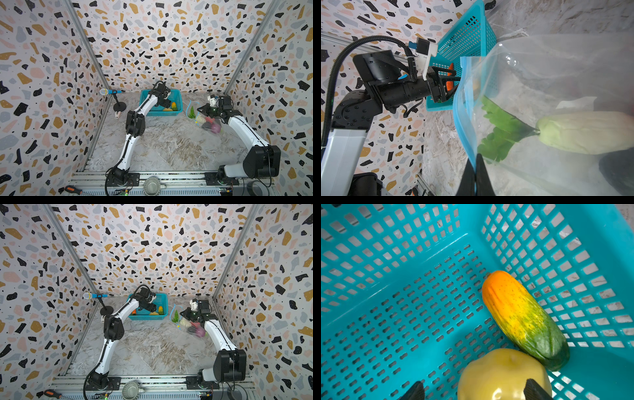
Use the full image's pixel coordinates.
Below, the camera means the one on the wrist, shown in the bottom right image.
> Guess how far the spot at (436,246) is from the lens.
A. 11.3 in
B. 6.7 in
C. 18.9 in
B.
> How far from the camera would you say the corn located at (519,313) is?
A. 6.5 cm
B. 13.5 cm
B.
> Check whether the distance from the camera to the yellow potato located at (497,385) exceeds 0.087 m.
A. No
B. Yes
B.
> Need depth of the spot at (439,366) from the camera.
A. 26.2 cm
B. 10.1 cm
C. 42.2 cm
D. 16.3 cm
D.
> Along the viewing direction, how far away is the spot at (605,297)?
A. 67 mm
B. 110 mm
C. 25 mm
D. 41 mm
B.
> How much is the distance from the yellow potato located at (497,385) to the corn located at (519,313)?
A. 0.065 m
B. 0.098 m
A.
